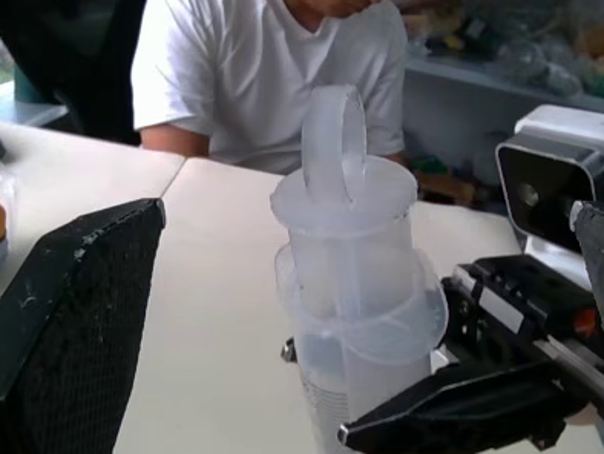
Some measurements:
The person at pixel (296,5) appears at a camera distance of 88.4 centimeters.
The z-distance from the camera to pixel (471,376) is 18.4 centimeters.
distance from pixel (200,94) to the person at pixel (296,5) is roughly 19.8 centimeters
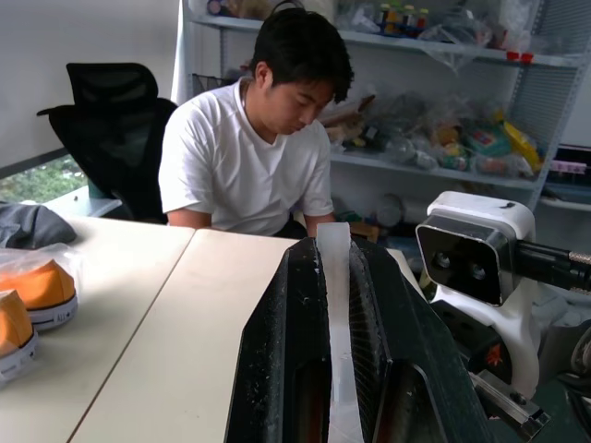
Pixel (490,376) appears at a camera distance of 15.6 centimeters.
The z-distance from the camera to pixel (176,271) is 53.8 centimeters.
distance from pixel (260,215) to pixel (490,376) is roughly 85.1 centimeters
